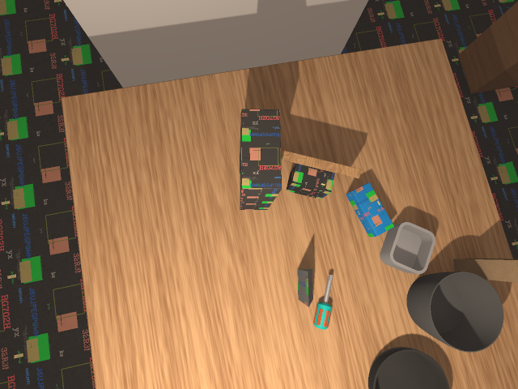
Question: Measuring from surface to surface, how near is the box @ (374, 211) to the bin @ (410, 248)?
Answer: 0.5 cm

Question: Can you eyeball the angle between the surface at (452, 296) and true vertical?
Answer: 90°

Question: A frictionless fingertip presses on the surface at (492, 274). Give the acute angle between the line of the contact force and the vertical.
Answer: 90°

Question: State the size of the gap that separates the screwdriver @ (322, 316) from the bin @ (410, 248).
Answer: 9.4 cm

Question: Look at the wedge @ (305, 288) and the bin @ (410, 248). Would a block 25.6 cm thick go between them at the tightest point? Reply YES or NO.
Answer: NO

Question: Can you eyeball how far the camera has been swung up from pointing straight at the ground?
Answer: 11°

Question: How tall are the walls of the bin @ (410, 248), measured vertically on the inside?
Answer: 3.6 cm

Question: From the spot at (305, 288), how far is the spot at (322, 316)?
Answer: 7.3 cm

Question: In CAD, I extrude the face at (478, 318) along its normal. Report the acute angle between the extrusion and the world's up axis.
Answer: 84°

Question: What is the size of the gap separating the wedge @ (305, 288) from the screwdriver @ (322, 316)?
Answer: 1.0 cm

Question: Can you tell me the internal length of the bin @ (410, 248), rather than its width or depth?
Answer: 6.6 cm

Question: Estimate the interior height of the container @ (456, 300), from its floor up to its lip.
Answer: 7.9 cm

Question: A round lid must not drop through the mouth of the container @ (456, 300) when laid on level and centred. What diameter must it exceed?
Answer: 11.3 cm

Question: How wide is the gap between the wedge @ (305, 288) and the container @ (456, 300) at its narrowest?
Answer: 16.3 cm

